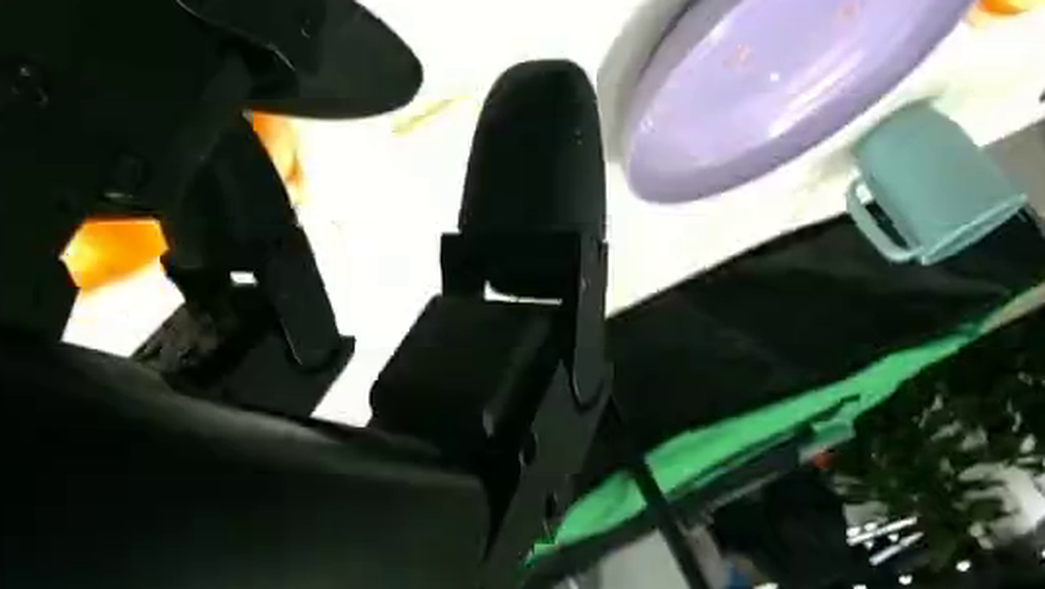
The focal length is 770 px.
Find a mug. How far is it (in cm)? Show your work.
Location: (923, 190)
Edges: (861, 233), (978, 146)
Size in pixels = sqrt((978 - 861)^2 + (233 - 146)^2) = 146 px
True size: about 9.5 cm
Depth = focal length * true size / size in pixels = 770 * 9.5 / 146 = 50.1 cm
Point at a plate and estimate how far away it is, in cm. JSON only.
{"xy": [815, 24], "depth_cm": 36.9}
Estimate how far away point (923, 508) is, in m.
3.831
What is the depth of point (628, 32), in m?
0.305
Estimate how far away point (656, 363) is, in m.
0.981
